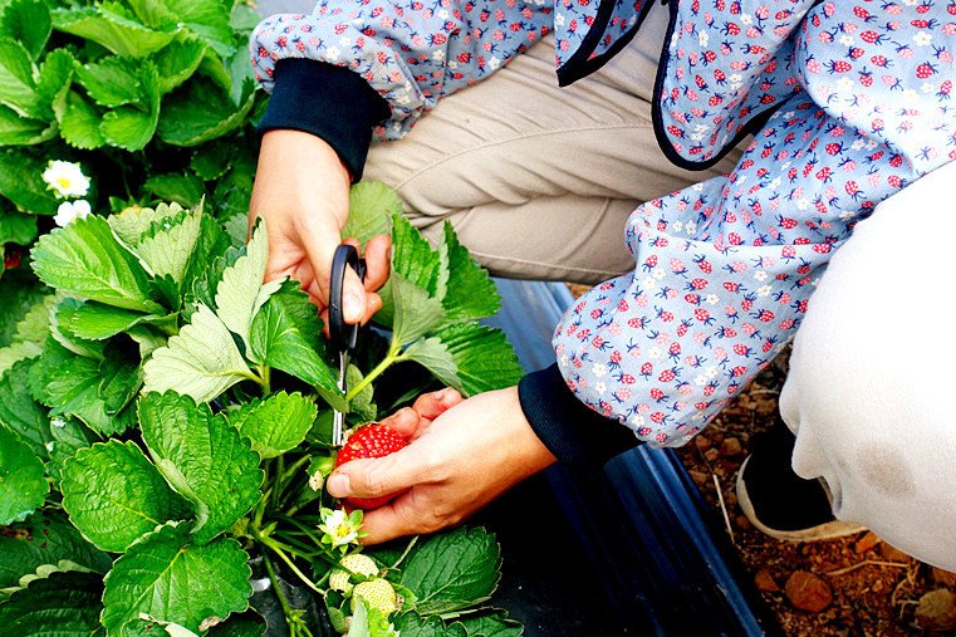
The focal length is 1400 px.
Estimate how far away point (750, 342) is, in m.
0.868
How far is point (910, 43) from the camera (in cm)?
80.7
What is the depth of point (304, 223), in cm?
95.9
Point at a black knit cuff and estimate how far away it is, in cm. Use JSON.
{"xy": [325, 107], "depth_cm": 101.3}
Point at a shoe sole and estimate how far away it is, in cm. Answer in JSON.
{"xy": [793, 534], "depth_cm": 118.5}
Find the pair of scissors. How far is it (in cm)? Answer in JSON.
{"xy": [339, 324], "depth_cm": 90.0}
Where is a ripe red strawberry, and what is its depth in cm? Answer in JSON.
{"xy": [369, 449], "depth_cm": 90.1}
